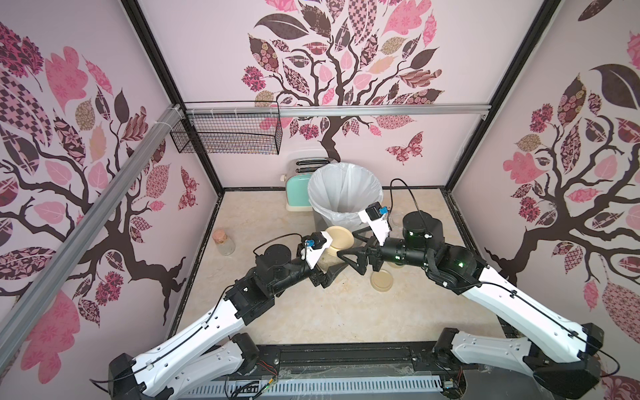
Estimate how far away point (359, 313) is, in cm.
86.0
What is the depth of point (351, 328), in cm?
82.4
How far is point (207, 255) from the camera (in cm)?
99.3
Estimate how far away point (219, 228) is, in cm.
107.9
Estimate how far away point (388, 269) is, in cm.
95.0
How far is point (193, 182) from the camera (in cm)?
104.1
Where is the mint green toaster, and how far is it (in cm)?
(297, 182), 102.5 cm
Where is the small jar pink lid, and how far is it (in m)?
(224, 243), 0.938 m
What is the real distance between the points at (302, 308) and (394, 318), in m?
0.33
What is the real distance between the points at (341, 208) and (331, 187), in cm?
11.6
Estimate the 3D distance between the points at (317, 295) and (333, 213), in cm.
33.0
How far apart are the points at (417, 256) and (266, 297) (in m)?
0.34
